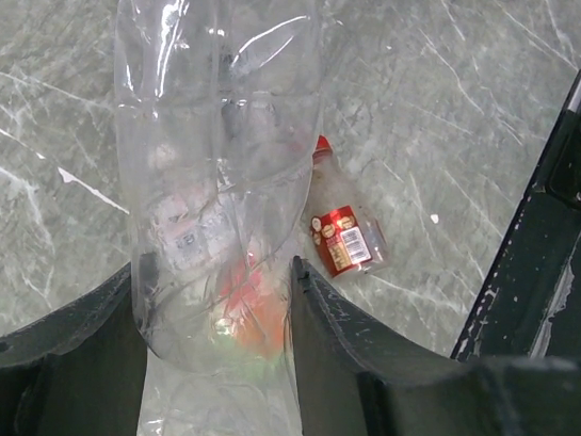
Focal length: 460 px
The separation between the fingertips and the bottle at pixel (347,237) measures 287 mm.
